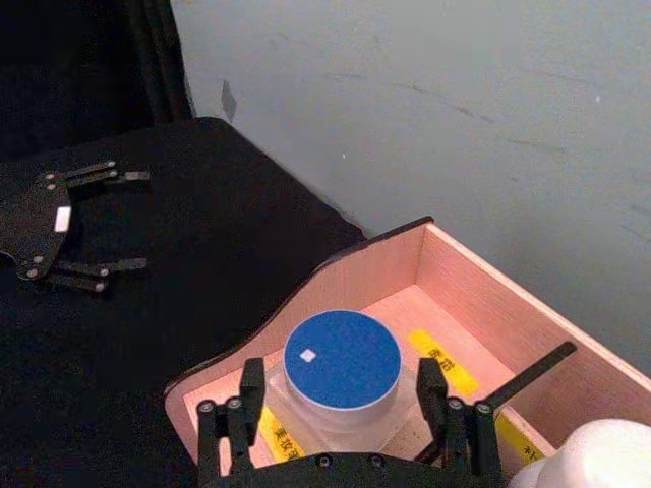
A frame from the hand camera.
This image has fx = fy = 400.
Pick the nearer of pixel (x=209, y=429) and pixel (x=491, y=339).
Pixel (x=209, y=429)

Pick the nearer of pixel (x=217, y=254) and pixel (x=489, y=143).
Pixel (x=489, y=143)

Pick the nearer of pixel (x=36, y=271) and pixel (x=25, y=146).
Pixel (x=36, y=271)

